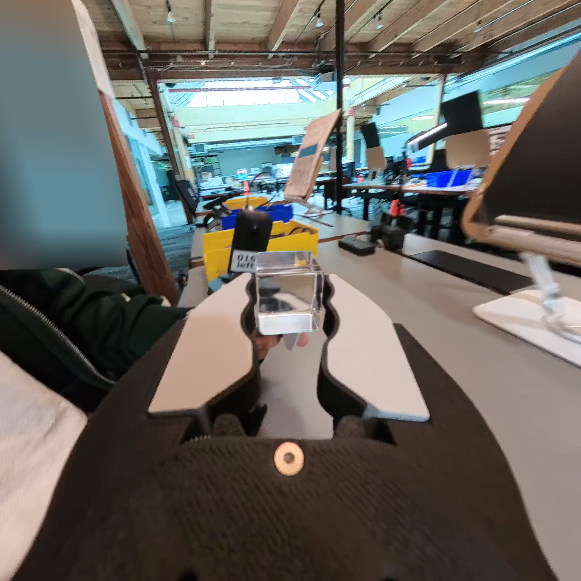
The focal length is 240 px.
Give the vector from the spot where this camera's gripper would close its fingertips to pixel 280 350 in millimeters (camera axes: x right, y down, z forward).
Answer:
(-16, 100, 229)

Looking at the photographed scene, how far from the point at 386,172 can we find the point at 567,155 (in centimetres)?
309.1

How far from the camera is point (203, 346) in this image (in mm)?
82

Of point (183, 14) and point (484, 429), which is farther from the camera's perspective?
point (183, 14)

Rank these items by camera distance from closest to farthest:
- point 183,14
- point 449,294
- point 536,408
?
1. point 536,408
2. point 449,294
3. point 183,14

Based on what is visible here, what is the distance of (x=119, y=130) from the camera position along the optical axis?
61.02 inches

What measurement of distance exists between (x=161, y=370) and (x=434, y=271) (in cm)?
62.5

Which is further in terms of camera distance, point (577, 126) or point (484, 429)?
point (577, 126)

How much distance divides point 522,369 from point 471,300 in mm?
175

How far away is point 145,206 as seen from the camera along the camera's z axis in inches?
68.67

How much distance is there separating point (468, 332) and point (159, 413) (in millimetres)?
432

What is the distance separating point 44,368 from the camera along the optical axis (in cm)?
26.7

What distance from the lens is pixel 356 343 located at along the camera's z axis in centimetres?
8.5

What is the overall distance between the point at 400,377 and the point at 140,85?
23.485 ft

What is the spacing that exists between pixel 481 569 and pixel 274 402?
10.76 inches

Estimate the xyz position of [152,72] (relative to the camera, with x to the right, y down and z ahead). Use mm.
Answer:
(-2557, -4036, 4512)

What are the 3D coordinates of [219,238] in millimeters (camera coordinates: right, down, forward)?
(-211, -155, 729)

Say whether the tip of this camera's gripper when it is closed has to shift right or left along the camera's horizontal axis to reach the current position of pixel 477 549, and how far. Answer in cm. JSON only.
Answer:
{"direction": "right", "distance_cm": 3.1}

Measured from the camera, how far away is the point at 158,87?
4688 millimetres

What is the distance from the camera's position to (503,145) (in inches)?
14.01

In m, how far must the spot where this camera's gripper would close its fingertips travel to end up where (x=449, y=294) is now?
0.452

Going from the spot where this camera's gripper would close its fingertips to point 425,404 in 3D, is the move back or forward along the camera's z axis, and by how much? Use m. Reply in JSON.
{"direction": "back", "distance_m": 0.080}

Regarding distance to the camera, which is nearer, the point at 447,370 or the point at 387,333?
the point at 387,333

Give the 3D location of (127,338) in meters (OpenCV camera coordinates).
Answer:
(-0.218, 0.064, 0.326)

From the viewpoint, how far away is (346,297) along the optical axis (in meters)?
0.108

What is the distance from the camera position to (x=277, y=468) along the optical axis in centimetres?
5.0

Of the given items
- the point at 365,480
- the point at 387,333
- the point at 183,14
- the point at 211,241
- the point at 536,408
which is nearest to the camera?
the point at 365,480
